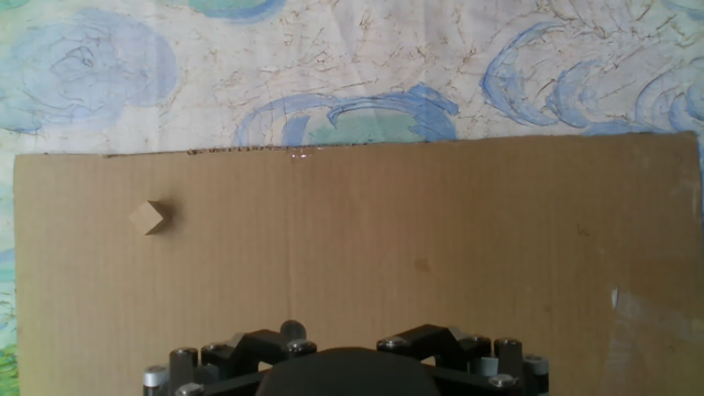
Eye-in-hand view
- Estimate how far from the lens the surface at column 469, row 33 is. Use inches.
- 16.8 inches.
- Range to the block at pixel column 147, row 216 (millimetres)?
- 395 millimetres.
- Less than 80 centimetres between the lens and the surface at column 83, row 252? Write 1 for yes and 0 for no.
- 1
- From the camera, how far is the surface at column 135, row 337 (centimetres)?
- 41.5 centimetres.
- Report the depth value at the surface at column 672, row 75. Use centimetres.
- 42.8 centimetres.
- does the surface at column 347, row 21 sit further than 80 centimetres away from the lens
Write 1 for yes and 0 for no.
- 0
